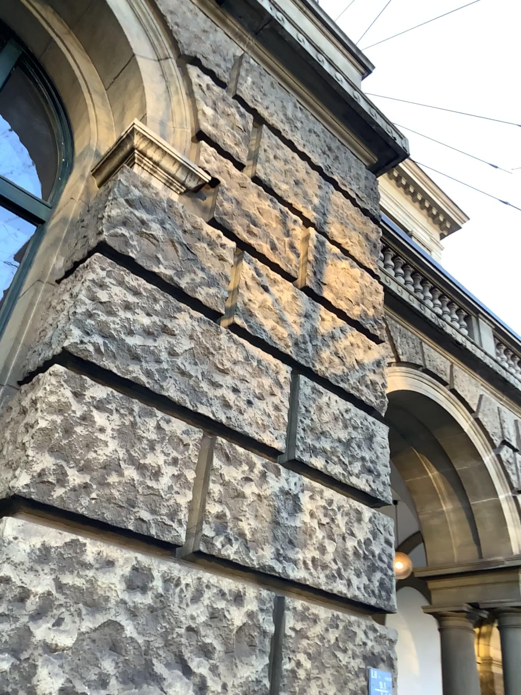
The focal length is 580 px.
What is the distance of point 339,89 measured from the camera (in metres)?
4.10

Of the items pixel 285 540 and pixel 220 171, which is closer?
pixel 285 540

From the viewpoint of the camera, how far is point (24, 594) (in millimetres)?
1584

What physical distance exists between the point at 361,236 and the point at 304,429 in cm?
165

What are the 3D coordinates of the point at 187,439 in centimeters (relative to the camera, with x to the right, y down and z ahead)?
(-27, 38, 219)

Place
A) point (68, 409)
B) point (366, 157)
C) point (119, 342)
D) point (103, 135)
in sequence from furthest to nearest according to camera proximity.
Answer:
point (366, 157) > point (103, 135) > point (119, 342) > point (68, 409)

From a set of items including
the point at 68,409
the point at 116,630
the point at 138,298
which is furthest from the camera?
the point at 138,298

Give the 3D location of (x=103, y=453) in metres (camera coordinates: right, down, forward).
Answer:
(-0.52, 0.38, 1.92)

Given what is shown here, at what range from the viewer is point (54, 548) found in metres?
1.68

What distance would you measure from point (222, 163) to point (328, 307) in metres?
0.97

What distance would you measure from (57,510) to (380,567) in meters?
1.59

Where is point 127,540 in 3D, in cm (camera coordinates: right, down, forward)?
(-43, 66, 189)

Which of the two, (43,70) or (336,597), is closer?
(336,597)

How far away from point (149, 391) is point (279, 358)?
0.81 meters

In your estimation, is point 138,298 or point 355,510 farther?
point 355,510

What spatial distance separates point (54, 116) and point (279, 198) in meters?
1.34

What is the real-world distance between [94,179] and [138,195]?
383 millimetres

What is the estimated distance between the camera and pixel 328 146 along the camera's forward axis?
3990 mm

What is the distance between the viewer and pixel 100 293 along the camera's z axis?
85.4 inches

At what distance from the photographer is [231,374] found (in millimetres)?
2492

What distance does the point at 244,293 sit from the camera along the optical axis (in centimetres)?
278

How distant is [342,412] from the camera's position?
9.66 ft

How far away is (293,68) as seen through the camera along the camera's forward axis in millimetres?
3965
